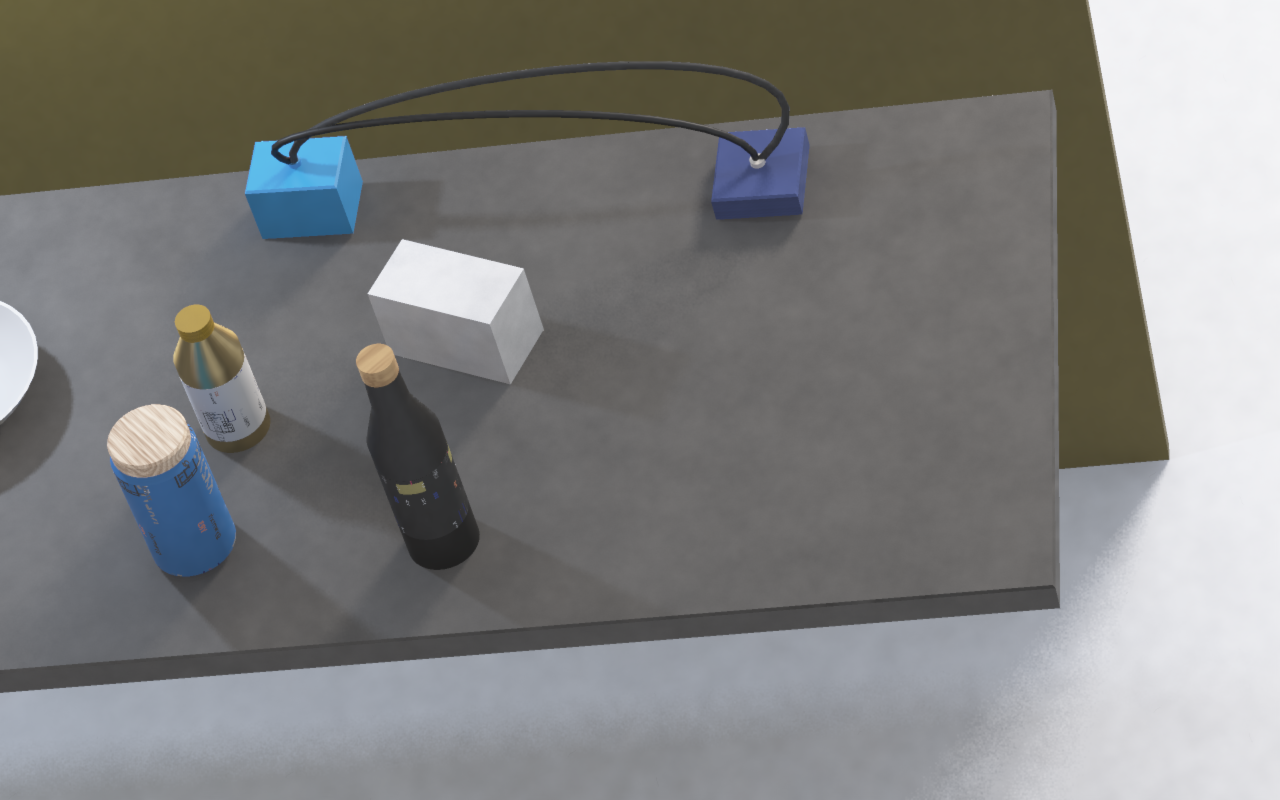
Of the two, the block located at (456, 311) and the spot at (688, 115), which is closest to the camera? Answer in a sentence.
The block located at (456, 311) is nearer.
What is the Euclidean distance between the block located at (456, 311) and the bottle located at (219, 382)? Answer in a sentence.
It's about 0.20 metres.
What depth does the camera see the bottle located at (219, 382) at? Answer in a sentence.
It's roughly 3.80 metres from the lens.
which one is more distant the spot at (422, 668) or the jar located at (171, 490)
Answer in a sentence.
The spot at (422, 668) is further away.
